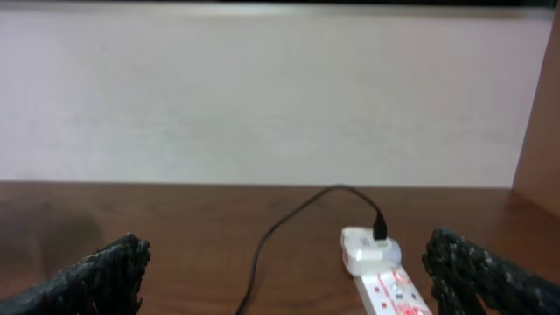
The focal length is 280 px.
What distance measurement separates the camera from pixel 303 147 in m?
0.631

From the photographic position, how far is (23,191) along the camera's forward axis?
0.600 meters

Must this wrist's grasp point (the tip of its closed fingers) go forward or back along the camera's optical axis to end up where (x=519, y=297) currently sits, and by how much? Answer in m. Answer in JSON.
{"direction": "back", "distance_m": 0.037}

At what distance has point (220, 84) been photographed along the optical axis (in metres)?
0.581

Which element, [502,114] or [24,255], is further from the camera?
[502,114]

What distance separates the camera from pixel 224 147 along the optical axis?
623 millimetres

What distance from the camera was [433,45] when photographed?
0.567 m

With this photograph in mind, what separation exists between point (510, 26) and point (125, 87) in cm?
78.1

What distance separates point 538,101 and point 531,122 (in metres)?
0.045

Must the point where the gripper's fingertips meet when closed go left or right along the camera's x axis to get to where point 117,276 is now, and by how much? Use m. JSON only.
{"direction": "left", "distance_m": 0.044}

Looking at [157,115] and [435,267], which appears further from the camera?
[157,115]

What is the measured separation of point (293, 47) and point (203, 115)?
0.231 metres

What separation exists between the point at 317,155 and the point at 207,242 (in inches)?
12.14

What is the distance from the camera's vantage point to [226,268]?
395mm

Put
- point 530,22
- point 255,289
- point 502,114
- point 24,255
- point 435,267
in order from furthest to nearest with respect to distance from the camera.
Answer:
1. point 502,114
2. point 530,22
3. point 24,255
4. point 255,289
5. point 435,267

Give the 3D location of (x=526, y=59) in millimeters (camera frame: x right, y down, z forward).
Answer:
(510, -198, 576)

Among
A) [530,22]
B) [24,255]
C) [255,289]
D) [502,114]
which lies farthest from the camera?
[502,114]

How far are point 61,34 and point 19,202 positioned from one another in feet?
1.117

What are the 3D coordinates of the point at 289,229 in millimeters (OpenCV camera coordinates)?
(20, 126, 487)

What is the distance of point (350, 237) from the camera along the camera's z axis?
0.371 meters

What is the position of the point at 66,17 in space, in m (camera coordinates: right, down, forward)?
(-0.404, -0.265, 0.537)

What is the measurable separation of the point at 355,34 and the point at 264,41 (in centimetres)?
18.0

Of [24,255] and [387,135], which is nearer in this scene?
[24,255]

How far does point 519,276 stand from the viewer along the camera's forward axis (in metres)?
0.063

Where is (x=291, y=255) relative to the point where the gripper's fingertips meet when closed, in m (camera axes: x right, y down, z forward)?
(0.022, 0.114, 0.328)

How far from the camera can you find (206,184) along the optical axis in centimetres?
64.9

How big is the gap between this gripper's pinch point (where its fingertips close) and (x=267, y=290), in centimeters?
29.6
